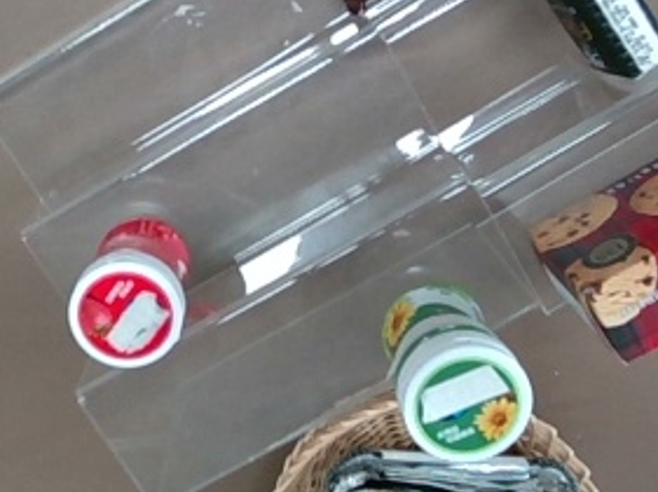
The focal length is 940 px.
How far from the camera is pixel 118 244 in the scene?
0.429 metres

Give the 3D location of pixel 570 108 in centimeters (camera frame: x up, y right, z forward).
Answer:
(8.4, 14.7, 57.0)

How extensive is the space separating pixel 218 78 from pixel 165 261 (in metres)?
0.163

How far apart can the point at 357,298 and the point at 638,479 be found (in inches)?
11.63

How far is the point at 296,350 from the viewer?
49.4 centimetres

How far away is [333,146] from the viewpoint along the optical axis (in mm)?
567

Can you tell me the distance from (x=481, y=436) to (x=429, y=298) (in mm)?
71

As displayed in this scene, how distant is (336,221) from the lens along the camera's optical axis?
572mm

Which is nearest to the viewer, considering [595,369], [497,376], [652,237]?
[497,376]

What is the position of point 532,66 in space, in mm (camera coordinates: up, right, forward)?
(110, 124, 567)

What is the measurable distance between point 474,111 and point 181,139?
0.180m

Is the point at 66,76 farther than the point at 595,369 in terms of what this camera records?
No

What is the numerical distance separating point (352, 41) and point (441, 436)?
10.64 inches

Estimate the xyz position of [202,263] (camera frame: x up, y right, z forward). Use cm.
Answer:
(-1.1, -7.9, 58.0)

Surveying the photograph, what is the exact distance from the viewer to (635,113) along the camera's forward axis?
0.565 metres

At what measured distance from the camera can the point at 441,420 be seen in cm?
36.0

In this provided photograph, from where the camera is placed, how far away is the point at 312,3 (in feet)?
1.779

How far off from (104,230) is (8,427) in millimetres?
170

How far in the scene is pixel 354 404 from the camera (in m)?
0.585

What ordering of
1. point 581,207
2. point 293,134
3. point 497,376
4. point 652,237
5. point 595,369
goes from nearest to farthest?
1. point 497,376
2. point 652,237
3. point 581,207
4. point 293,134
5. point 595,369

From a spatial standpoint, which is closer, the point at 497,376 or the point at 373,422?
the point at 497,376

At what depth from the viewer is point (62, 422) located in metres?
0.615

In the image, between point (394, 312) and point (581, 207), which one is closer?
point (394, 312)
